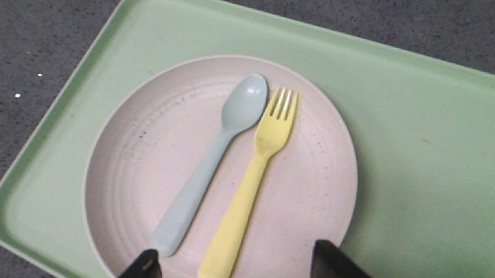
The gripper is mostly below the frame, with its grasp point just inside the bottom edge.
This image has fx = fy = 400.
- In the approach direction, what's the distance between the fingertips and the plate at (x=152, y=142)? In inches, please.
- 8.6 in
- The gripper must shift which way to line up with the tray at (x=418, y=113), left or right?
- Right
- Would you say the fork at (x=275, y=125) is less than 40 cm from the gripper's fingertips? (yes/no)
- Yes
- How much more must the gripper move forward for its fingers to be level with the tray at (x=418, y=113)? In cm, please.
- 20.5 cm
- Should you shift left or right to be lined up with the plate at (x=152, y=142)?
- Left
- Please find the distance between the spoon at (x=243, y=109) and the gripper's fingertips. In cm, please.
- 22.0 cm
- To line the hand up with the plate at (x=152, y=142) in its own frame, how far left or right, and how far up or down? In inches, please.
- 2.8 in left, 1.1 in down
